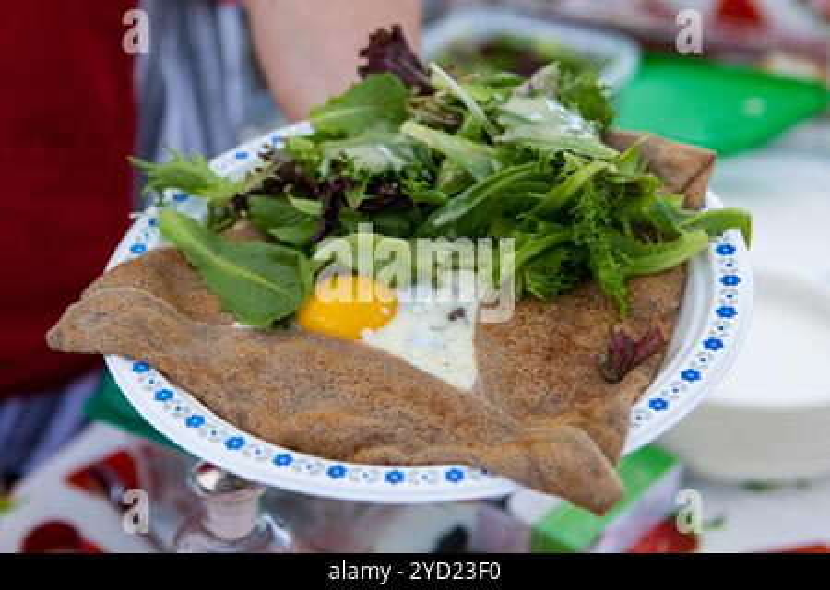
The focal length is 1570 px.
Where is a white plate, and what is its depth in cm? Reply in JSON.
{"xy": [434, 483], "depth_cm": 54.9}
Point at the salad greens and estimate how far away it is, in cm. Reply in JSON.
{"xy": [443, 183], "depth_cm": 65.8}
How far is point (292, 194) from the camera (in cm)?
67.8
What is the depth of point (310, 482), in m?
0.55
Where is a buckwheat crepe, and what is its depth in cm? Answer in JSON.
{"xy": [397, 399], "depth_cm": 59.2}
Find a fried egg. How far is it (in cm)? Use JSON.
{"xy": [403, 319], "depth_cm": 63.3}
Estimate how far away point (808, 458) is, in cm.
77.4
